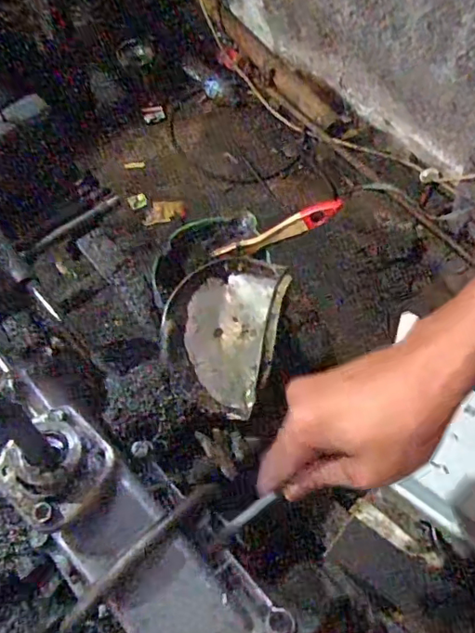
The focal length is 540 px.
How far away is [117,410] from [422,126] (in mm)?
1289

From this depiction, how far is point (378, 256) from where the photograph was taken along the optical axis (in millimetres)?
1383

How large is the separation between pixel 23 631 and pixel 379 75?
1435 mm

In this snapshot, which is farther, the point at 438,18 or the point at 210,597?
the point at 438,18

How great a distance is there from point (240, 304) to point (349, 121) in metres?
1.247

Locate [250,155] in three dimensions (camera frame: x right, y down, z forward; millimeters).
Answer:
(38, -478, 1618)

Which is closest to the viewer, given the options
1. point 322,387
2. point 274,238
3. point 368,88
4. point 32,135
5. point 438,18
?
point 322,387

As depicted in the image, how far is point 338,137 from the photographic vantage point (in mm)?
1596

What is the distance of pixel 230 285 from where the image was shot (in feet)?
1.668

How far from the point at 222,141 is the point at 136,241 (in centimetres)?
102.1

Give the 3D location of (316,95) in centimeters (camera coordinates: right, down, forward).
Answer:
(22.9, -64.2, 158.8)

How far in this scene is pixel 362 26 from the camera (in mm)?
1409

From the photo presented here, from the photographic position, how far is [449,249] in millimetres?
1343

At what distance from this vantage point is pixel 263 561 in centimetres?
47.7

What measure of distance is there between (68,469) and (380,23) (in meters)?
1.405

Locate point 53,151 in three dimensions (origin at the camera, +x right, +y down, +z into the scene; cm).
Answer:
(-22.7, -20.3, 66.8)

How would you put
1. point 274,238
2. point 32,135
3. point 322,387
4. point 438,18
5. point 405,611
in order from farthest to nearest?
point 438,18, point 32,135, point 274,238, point 405,611, point 322,387

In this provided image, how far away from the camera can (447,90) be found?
132.6 centimetres

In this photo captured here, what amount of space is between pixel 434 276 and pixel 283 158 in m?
0.580

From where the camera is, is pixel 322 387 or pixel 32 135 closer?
pixel 322 387

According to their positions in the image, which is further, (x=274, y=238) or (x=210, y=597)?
(x=274, y=238)

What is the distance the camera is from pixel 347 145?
5.226ft

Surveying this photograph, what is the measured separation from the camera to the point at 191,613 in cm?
31.7
